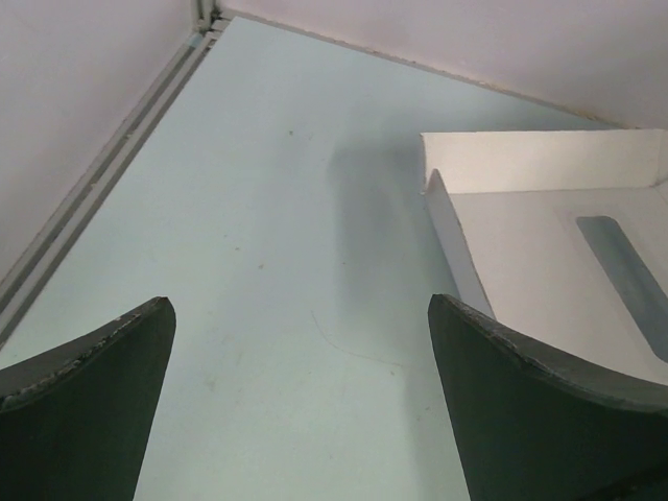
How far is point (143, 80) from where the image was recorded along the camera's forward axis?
0.550 metres

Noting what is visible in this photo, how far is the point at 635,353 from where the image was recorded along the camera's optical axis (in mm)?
369

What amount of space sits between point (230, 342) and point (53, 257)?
0.206 metres

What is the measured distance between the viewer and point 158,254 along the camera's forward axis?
0.406 meters

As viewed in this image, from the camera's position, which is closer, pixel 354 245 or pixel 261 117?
pixel 354 245

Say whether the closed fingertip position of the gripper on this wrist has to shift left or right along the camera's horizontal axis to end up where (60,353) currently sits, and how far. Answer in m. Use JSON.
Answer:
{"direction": "left", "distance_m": 0.047}

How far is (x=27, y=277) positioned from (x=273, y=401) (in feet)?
0.913

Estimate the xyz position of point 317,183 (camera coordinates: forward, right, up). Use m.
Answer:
(0.477, -0.018, 0.071)

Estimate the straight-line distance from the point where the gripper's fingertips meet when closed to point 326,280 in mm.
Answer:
271

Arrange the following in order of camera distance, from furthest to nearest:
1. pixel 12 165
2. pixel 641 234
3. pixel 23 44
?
pixel 641 234
pixel 12 165
pixel 23 44

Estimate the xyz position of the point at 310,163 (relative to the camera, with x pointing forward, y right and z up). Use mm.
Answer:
(489, -27, 95)

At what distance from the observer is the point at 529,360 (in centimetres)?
9.1

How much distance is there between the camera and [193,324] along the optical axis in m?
0.378

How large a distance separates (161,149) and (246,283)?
18.4cm

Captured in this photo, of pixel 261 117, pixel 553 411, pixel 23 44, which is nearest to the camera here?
pixel 553 411

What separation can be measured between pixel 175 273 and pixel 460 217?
0.889 ft

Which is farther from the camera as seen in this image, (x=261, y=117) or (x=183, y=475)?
(x=261, y=117)

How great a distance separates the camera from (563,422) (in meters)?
0.075

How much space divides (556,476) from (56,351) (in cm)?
10.1

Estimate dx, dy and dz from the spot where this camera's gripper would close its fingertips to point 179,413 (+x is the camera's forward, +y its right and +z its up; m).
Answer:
(0.192, -0.110, -0.108)

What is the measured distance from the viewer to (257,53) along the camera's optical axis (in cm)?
57.1

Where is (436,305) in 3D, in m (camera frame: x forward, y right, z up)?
(0.144, 0.032, -0.017)

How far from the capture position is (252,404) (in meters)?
0.354

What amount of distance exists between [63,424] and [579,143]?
50.0 centimetres

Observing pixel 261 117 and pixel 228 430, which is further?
pixel 261 117

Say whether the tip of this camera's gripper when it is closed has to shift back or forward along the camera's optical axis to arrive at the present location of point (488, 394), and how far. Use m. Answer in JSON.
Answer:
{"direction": "back", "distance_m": 0.045}

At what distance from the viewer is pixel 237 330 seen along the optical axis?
15.03 inches
